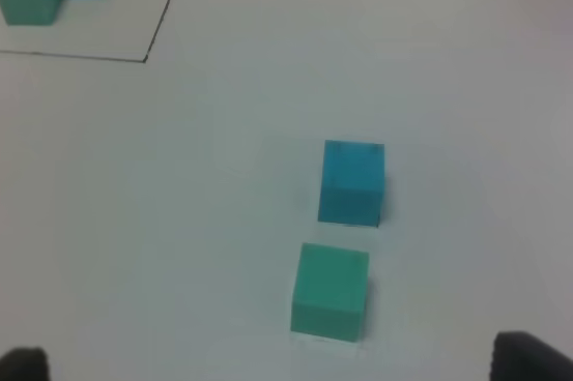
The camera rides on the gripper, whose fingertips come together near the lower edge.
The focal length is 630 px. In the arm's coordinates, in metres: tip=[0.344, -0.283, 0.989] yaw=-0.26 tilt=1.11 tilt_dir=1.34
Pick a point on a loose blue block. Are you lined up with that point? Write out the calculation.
Loose blue block: pixel (352, 181)
Spot straight below the gripper: below the picture
Error right in the picture ≈ 0.065 m
Error up in the picture ≈ 0.221 m
Picture right, in the arm's axes = (cos(yaw), sin(yaw)) = (cos(-0.26), sin(-0.26)) = (0.966, -0.257)
Picture up, in the arm's axes = (-sin(yaw), cos(yaw)) = (0.257, 0.966)
Move = error right * picture right + error up * picture up = 0.065 * (0.966, -0.257) + 0.221 * (0.257, 0.966) = (0.120, 0.197) m
Target = tip + move = (0.344, -0.283) + (0.120, 0.197) = (0.464, -0.086) m
Distance to move = sqrt(0.120^2 + 0.197^2) = 0.231 m
Lined up (within 0.02 m)? 0.231 >= 0.02, so no
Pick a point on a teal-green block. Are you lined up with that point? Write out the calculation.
Teal-green block: pixel (330, 291)
Spot straight below the gripper: below the picture
Error right in the picture ≈ 0.043 m
Error up in the picture ≈ 0.143 m
Picture right, in the arm's axes = (cos(yaw), sin(yaw)) = (cos(-0.26), sin(-0.26)) = (0.966, -0.257)
Picture up, in the arm's axes = (-sin(yaw), cos(yaw)) = (0.257, 0.966)
Move = error right * picture right + error up * picture up = 0.043 * (0.966, -0.257) + 0.143 * (0.257, 0.966) = (0.078, 0.127) m
Target = tip + move = (0.344, -0.283) + (0.078, 0.127) = (0.422, -0.156) m
Distance to move = sqrt(0.078^2 + 0.127^2) = 0.149 m
Lined up (within 0.02 m)? 0.149 >= 0.02, so no
